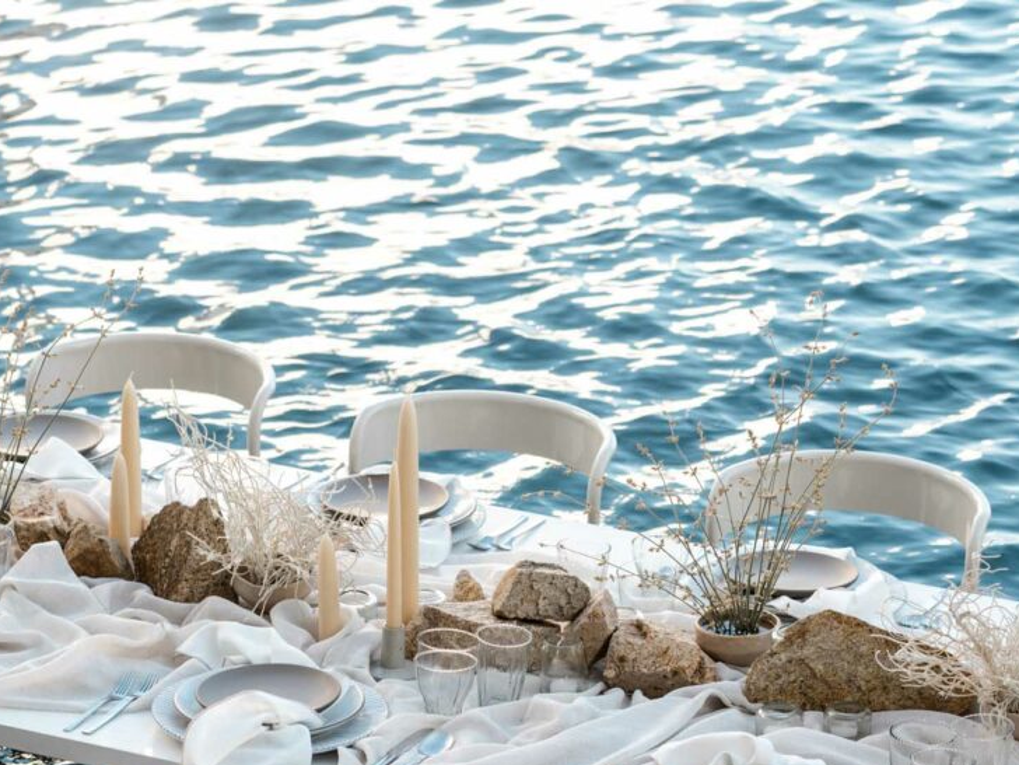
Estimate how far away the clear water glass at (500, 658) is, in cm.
463.3
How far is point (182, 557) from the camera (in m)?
5.160
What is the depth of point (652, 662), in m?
4.707
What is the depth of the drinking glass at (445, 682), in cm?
463.3
